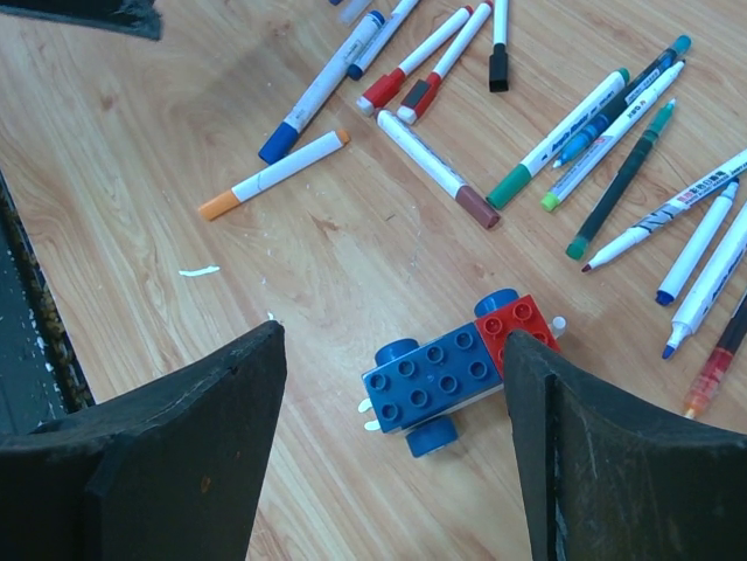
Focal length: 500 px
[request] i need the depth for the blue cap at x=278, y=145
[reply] 36.4 cm
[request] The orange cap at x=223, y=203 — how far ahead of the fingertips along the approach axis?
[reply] 19.3 cm
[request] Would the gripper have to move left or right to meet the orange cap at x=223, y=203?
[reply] left
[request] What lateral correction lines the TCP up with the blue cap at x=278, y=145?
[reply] left: 9.3 cm
